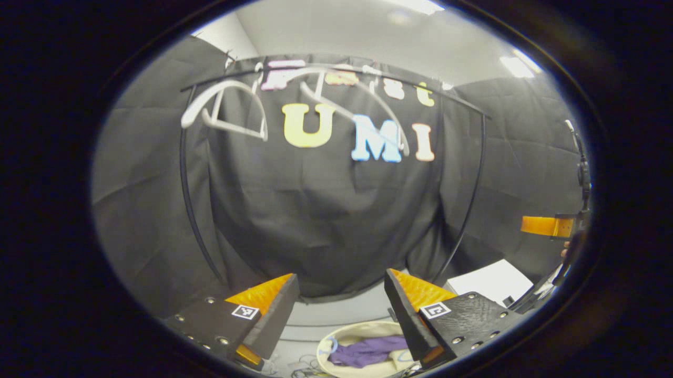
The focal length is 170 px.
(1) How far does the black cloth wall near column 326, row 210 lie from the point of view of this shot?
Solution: 85.8 cm
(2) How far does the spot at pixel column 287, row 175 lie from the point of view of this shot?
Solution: 83.7 cm
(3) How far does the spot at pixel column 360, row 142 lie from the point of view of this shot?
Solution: 90.0 cm
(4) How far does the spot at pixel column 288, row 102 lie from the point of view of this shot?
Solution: 79.2 cm
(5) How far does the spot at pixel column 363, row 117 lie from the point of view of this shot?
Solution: 87.3 cm
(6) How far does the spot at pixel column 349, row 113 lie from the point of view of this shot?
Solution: 87.4 cm
